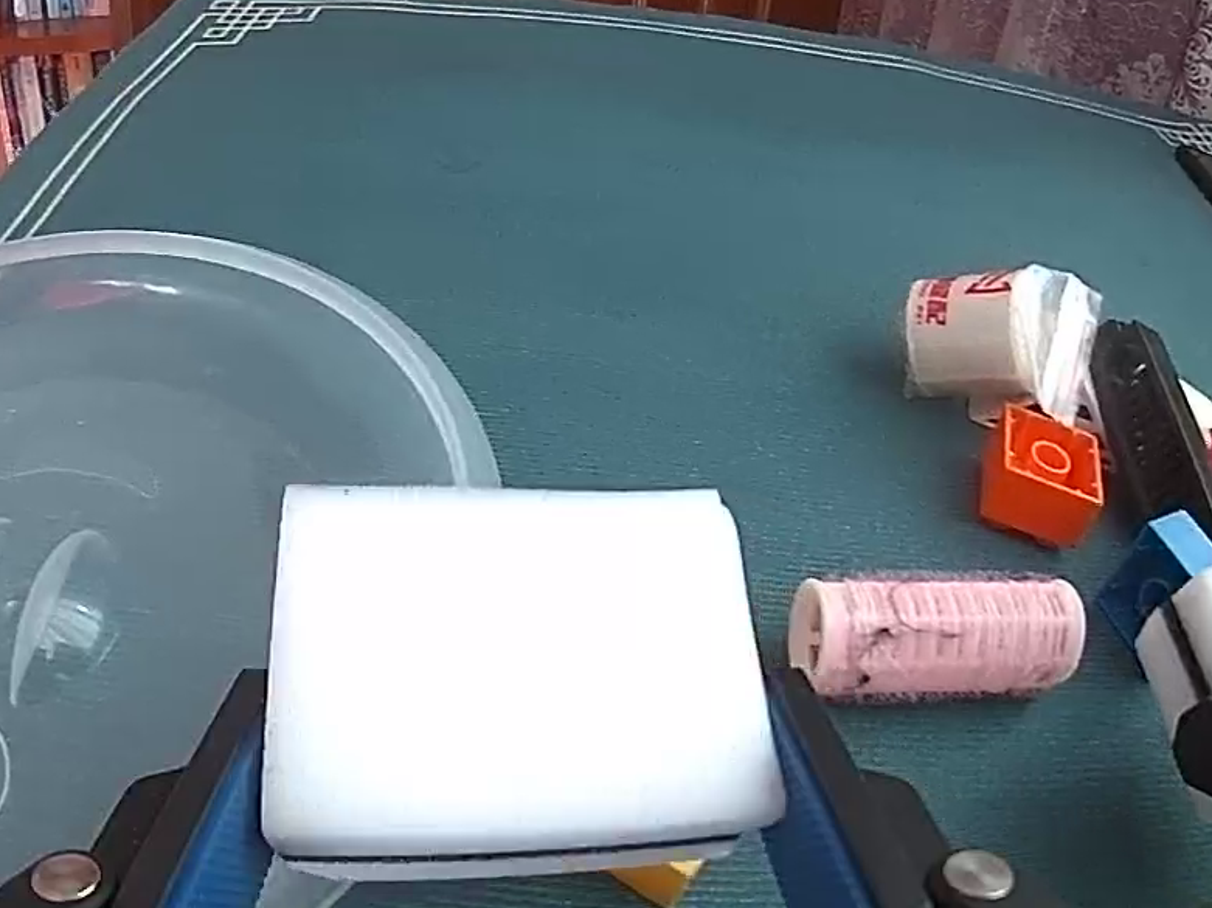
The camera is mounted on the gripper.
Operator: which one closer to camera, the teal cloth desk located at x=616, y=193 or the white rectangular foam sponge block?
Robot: the white rectangular foam sponge block
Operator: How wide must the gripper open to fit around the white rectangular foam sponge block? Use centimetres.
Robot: about 5.7 centimeters
